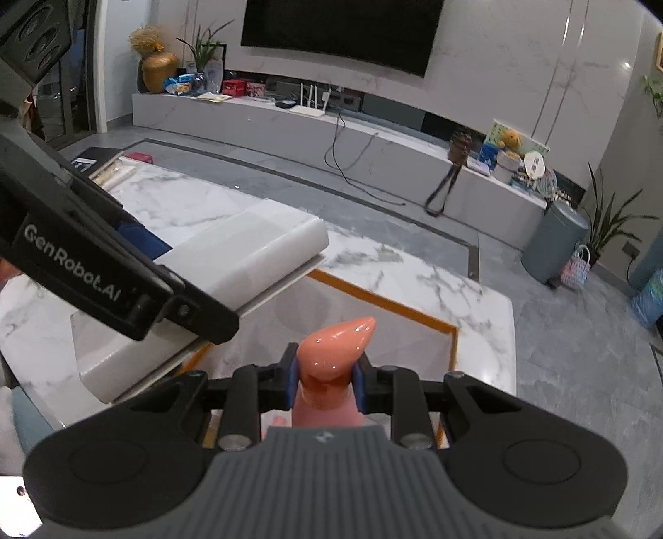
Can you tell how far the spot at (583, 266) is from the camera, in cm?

126.5

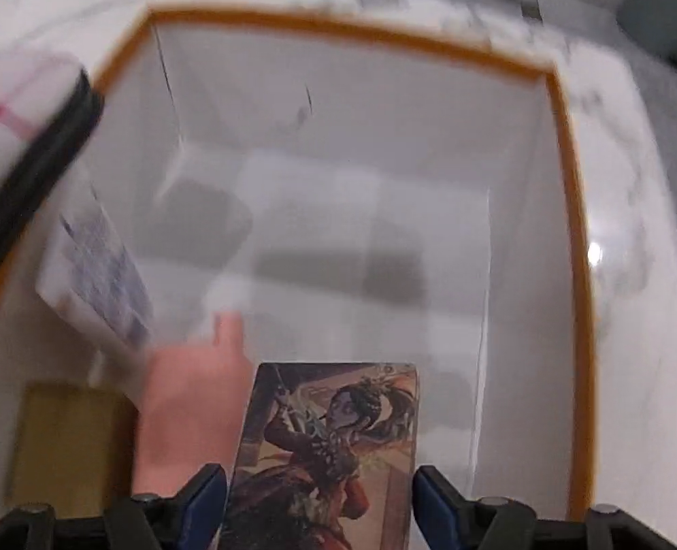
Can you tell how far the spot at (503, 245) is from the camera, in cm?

27.1

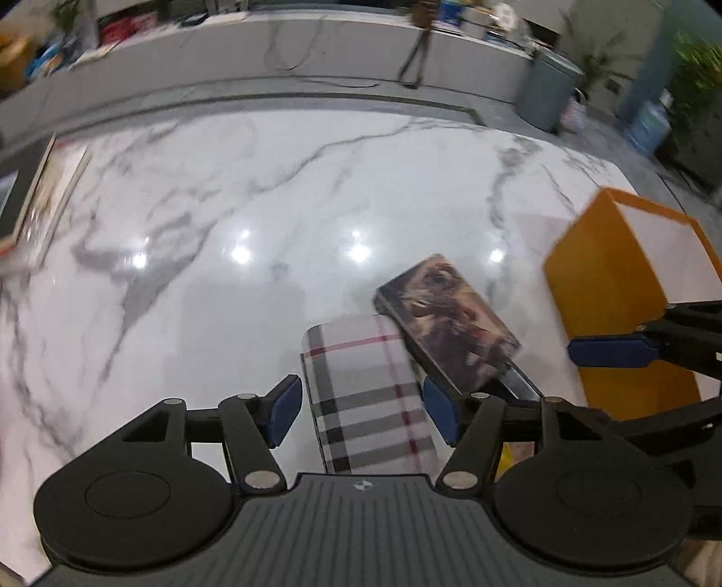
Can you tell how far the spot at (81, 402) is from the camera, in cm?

17.3

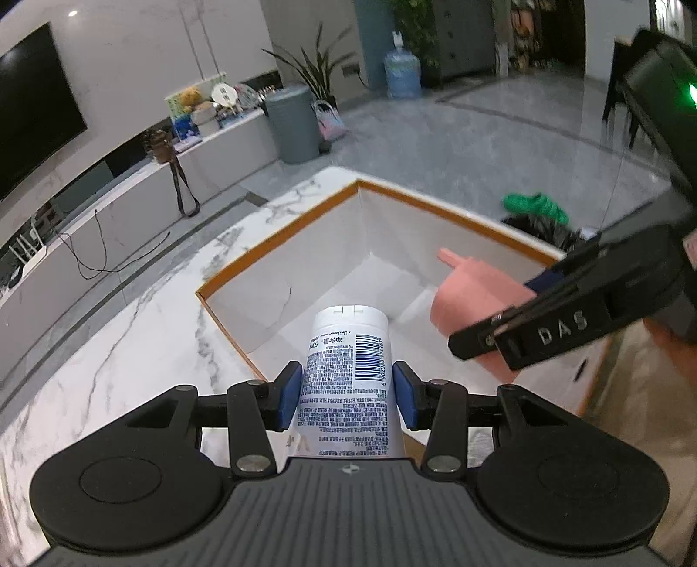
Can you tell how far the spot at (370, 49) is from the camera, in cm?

194.6

